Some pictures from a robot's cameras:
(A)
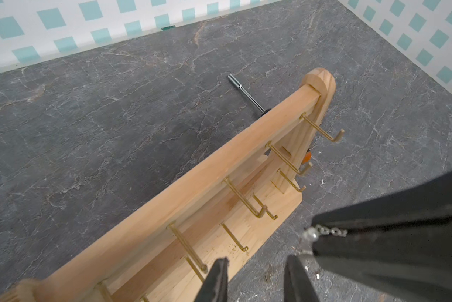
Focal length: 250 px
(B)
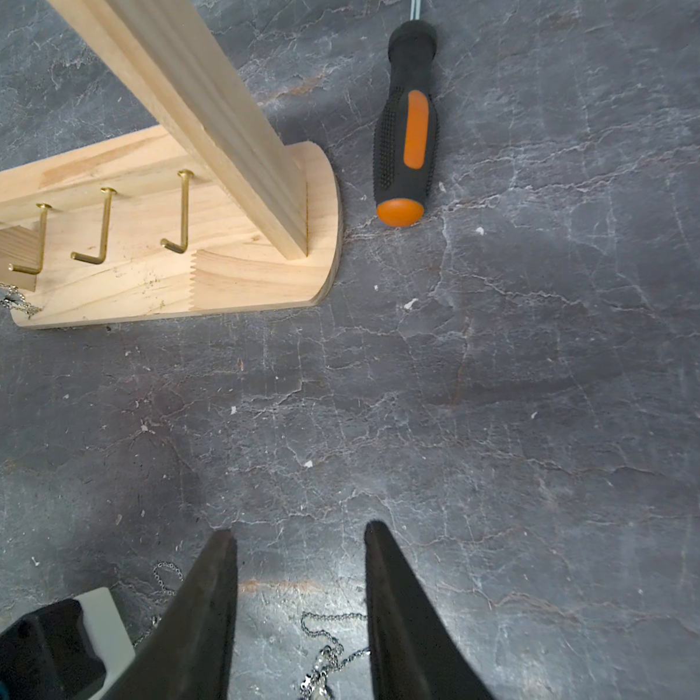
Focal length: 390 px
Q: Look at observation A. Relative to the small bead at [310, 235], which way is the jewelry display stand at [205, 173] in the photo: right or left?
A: left
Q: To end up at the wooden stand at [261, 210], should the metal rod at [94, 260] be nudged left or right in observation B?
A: right
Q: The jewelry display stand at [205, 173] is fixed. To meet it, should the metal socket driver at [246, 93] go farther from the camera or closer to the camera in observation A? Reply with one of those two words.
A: closer
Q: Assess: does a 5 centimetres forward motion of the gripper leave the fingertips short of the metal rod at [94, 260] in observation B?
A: yes
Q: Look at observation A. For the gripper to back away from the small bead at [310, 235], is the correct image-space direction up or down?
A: down
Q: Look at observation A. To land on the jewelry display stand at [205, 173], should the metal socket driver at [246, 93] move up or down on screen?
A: down
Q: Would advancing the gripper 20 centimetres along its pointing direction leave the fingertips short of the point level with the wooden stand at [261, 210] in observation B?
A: no
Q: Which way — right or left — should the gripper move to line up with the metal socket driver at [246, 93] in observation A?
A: left
